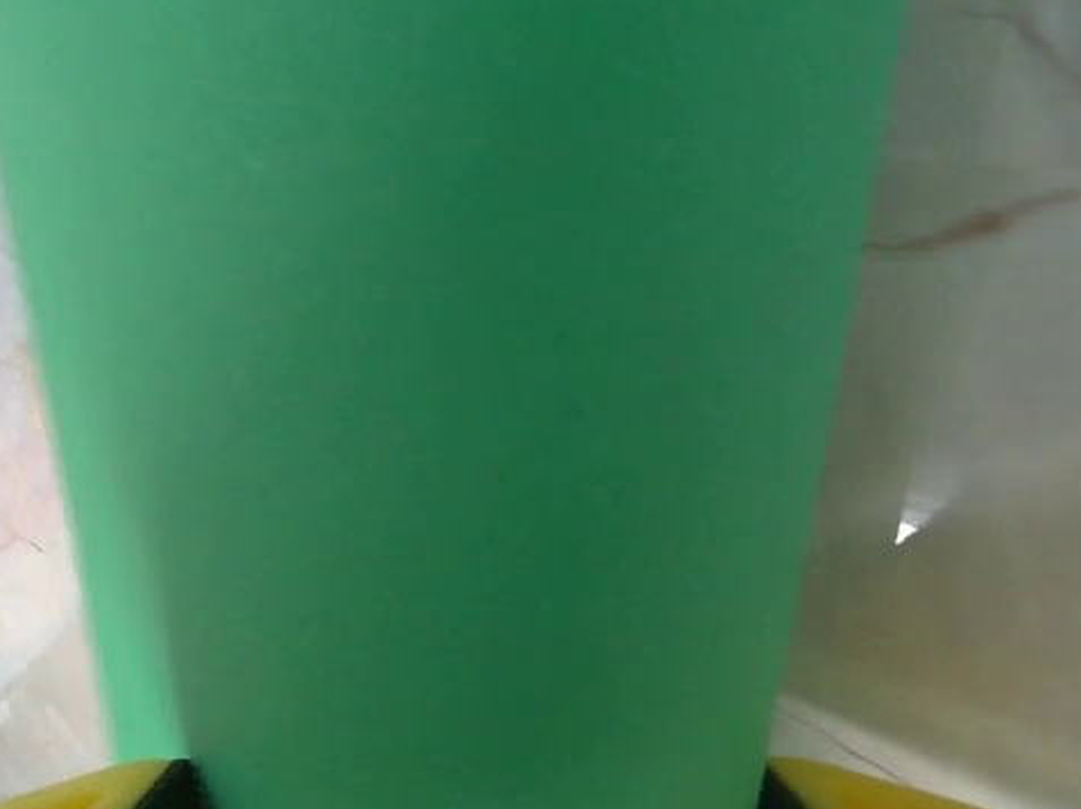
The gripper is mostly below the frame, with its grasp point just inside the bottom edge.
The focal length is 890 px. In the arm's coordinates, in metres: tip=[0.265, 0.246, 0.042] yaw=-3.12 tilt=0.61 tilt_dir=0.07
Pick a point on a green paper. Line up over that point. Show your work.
Green paper: at (440, 239)
Going straight down, the gripper lands at: (465, 803)
Error right in the image ≈ 0.000 m
Error up in the image ≈ 0.059 m
Image right, in the arm's axes = (cos(yaw), sin(yaw)) = (cos(-3.12), sin(-3.12)) = (-1.000, -0.022)
Image up, in the arm's axes = (-sin(yaw), cos(yaw)) = (0.022, -1.000)
Move = error right · image right + error up · image up = 0.000 · (-1.000, -0.022) + 0.059 · (0.022, -1.000) = (0.001, -0.059) m
Target = tip + move = (0.265, 0.246) + (0.001, -0.059) = (0.266, 0.187) m
Distance to move = √(0.001² + (-0.059)²) = 0.059 m
Lined up before moving (within 0.02 m)? 0.059 ≥ 0.02, so no
